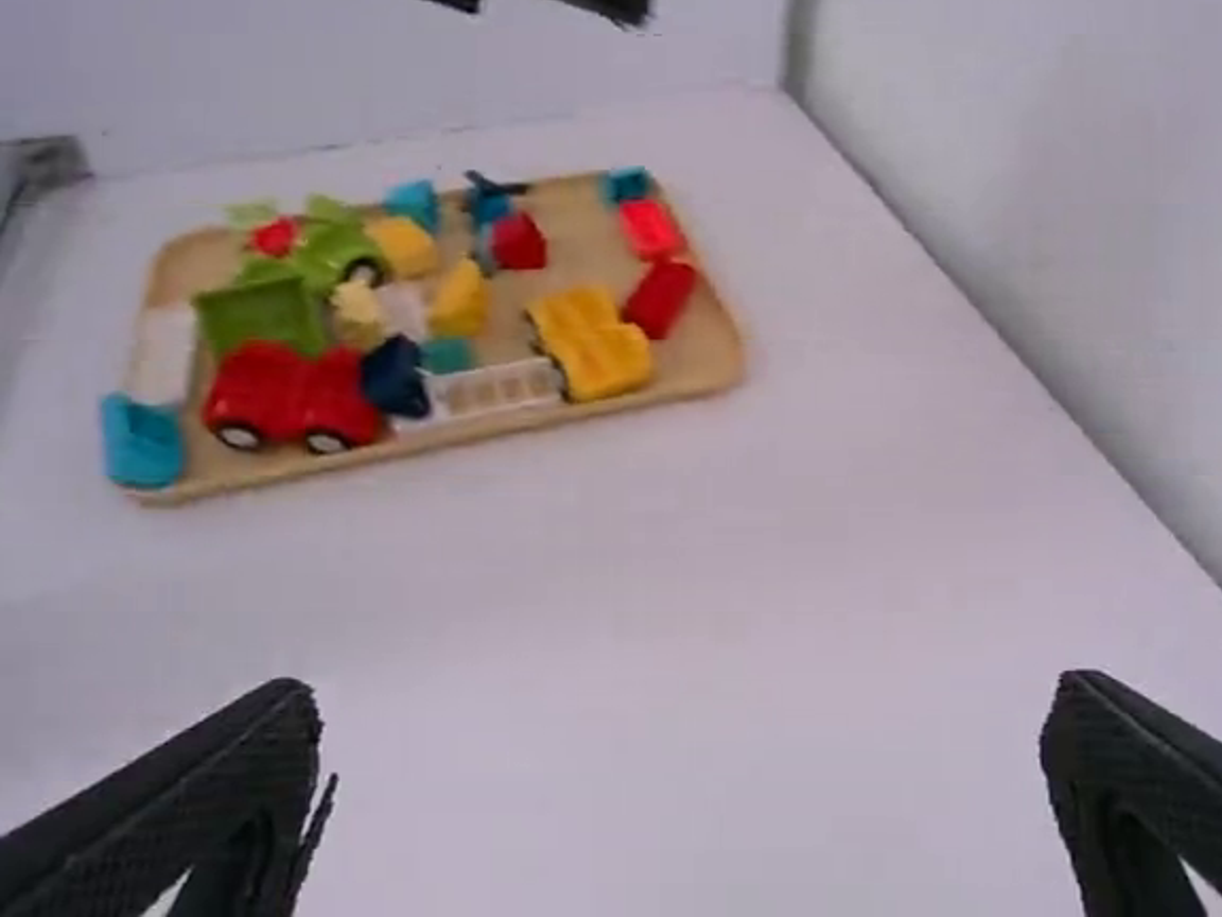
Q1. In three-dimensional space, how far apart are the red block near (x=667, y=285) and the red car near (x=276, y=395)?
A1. around 253 millimeters

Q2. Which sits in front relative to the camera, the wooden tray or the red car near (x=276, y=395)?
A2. the red car

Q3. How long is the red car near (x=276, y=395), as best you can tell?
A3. around 84 millimeters

